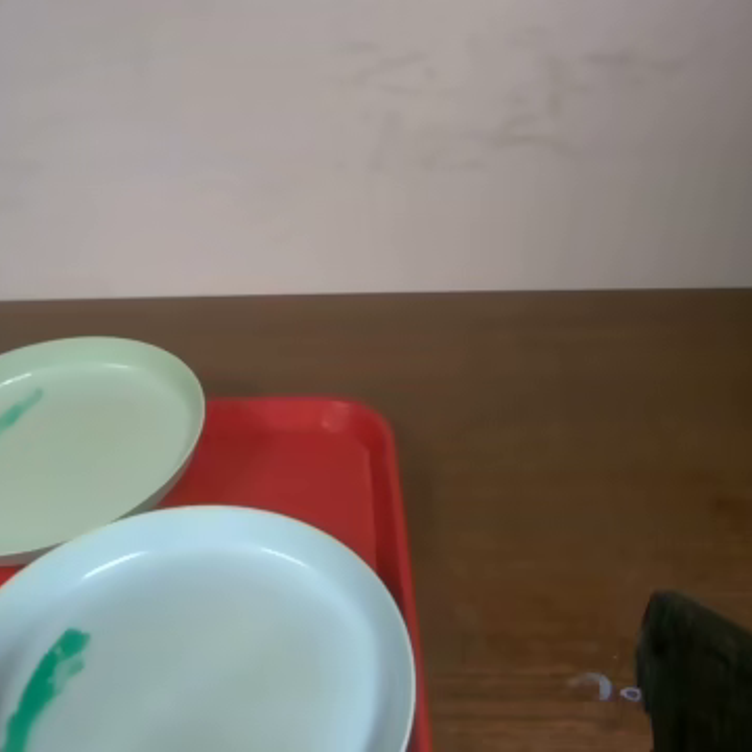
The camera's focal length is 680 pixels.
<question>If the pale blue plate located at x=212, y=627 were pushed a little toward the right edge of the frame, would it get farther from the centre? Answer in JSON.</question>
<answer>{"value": "no"}</answer>
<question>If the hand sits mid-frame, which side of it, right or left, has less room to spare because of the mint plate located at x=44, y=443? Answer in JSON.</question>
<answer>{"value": "left"}</answer>
